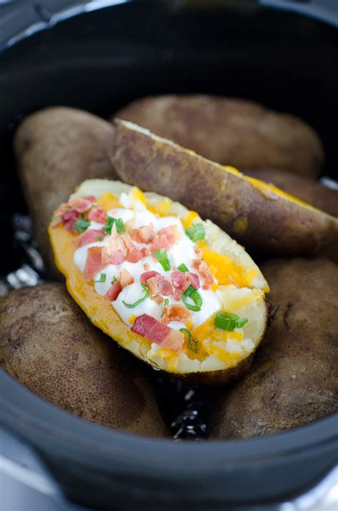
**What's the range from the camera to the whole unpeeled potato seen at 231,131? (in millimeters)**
~506mm.

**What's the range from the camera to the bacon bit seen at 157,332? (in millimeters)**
~357mm.

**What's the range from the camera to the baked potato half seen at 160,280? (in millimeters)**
~367mm.

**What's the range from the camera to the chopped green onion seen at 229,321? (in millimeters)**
~359mm.

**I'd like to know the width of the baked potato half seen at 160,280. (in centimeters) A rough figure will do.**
~6cm.

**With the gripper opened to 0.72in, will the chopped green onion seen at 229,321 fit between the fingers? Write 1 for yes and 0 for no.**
1

